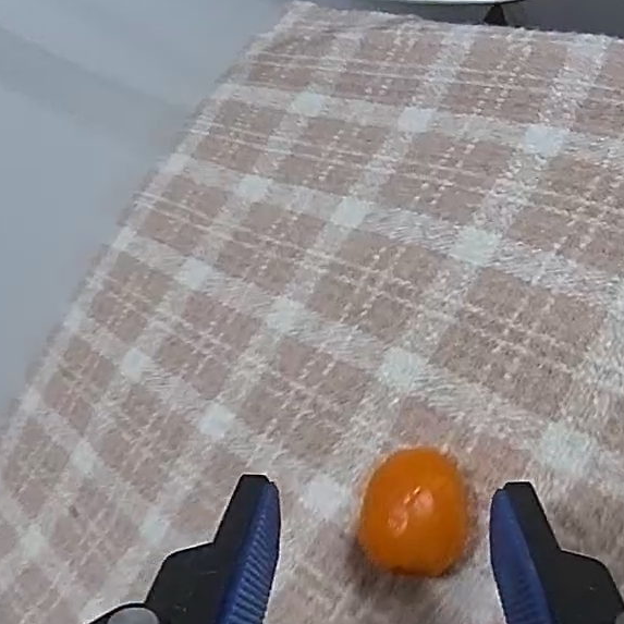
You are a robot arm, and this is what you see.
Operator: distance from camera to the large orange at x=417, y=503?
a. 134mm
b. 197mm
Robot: a
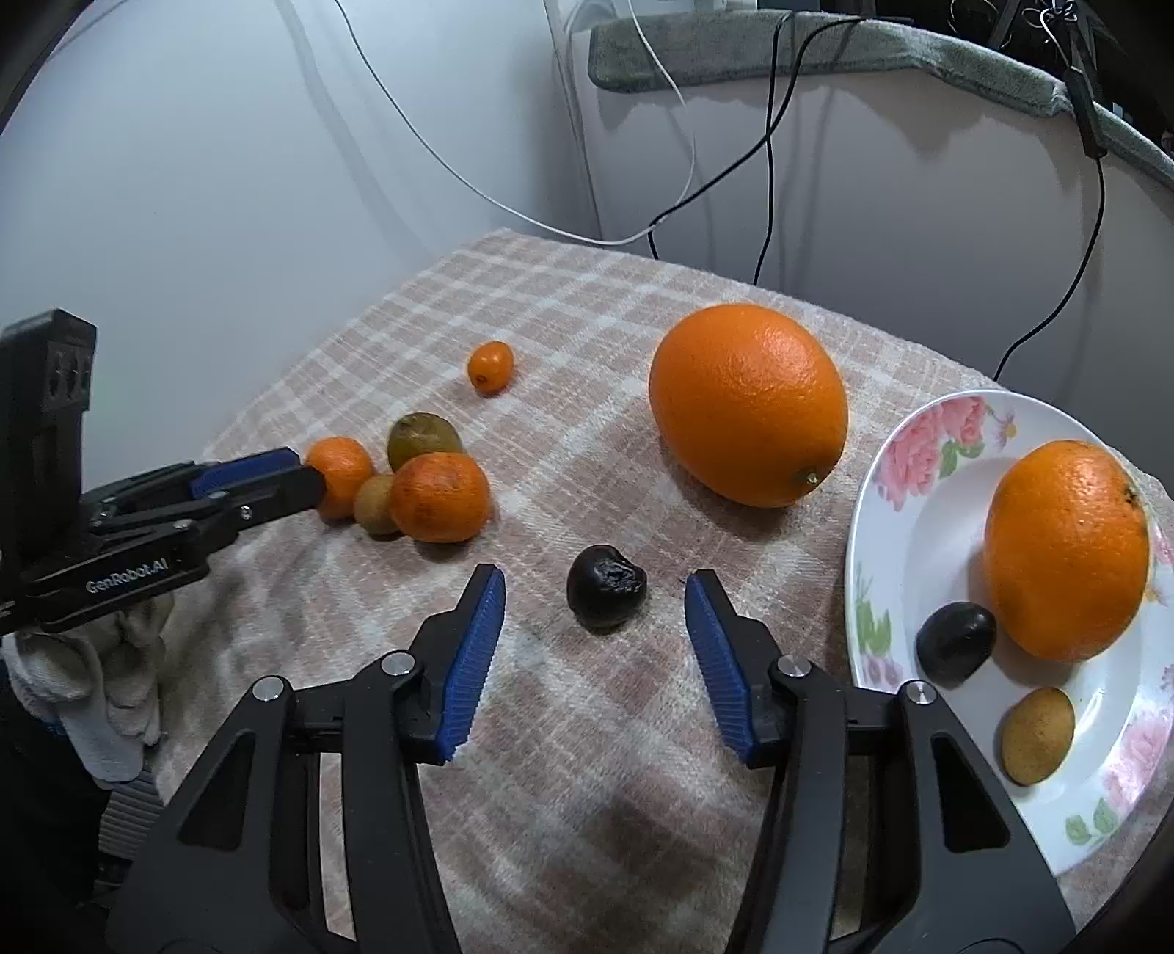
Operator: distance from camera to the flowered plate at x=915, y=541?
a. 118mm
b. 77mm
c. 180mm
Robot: a
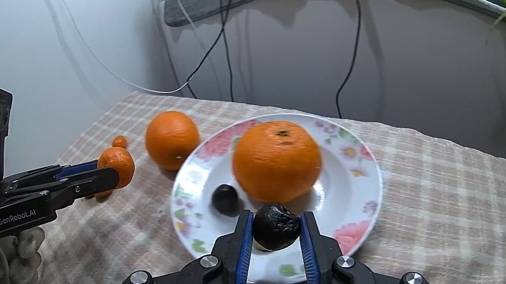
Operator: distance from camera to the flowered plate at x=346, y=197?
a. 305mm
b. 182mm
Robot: b
